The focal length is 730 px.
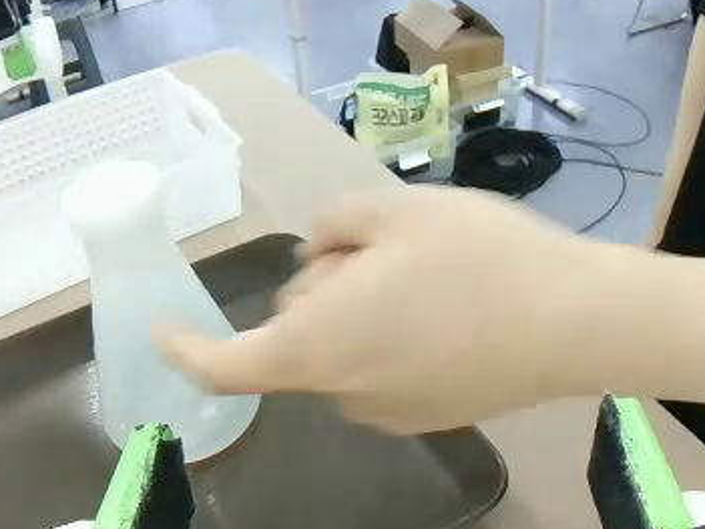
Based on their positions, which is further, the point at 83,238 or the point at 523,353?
the point at 83,238

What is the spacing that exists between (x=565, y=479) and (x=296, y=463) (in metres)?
0.159

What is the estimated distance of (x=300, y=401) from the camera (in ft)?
1.507

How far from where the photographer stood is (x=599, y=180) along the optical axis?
226.4 cm

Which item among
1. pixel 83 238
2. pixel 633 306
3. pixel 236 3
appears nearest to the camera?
pixel 633 306

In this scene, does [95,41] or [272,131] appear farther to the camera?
[95,41]

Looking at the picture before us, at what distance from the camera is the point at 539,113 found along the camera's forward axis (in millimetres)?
2632

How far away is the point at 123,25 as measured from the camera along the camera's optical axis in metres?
3.656

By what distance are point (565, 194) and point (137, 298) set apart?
6.620 feet

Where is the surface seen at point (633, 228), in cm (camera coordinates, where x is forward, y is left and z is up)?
(205.9, -83.6, 10.8)

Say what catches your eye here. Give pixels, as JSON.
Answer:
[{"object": "flask", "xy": [145, 320]}]

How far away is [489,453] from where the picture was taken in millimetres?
391

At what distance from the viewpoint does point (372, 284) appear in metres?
0.241

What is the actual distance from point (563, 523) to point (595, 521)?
0.019 meters

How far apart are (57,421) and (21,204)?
0.310 metres

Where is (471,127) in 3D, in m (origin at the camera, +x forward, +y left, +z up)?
(2.357, -0.390, 0.452)

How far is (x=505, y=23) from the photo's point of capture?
3.414 meters

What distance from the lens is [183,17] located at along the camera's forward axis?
3642 mm
